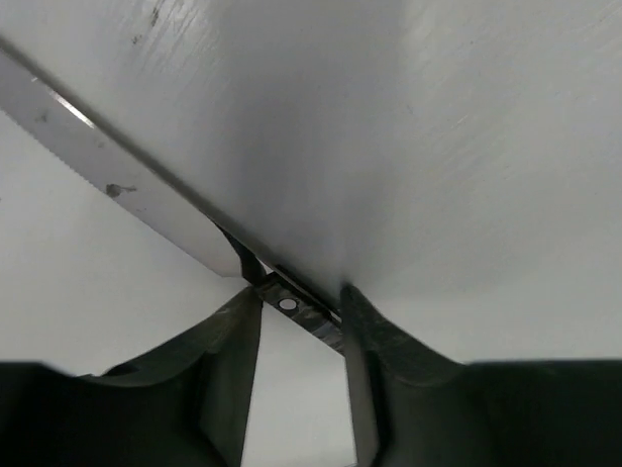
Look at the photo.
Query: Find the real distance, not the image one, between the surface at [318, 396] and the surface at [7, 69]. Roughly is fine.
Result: about 180 mm
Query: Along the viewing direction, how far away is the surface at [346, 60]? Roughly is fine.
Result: about 88 mm
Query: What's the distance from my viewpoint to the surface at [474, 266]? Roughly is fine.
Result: about 134 mm
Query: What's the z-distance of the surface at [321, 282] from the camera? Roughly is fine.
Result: about 139 mm
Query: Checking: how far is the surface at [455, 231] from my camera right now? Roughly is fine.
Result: about 124 mm
